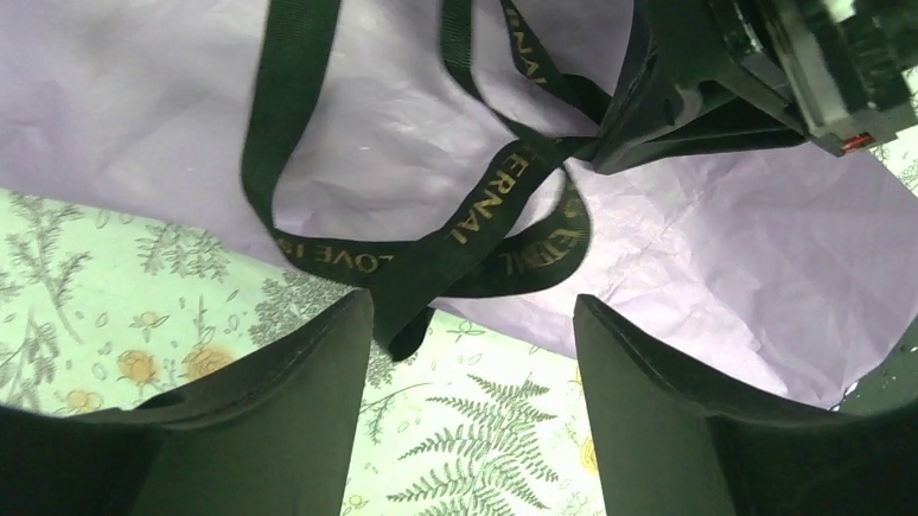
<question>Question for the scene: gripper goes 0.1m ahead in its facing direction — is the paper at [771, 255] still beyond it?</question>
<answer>no</answer>
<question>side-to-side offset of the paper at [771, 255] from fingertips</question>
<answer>Should be 0.131m to the right.</answer>
